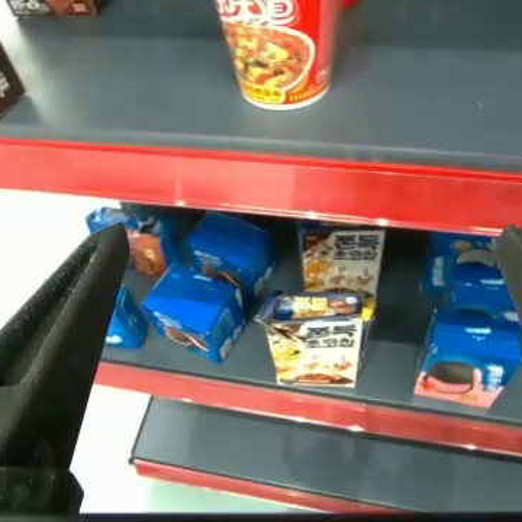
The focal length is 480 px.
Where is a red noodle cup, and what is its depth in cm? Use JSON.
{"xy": [277, 29], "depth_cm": 27.9}
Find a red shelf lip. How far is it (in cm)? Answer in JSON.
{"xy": [493, 437], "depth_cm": 62.6}
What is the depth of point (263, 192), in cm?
32.2
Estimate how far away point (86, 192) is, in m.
0.357
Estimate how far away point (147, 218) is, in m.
0.752
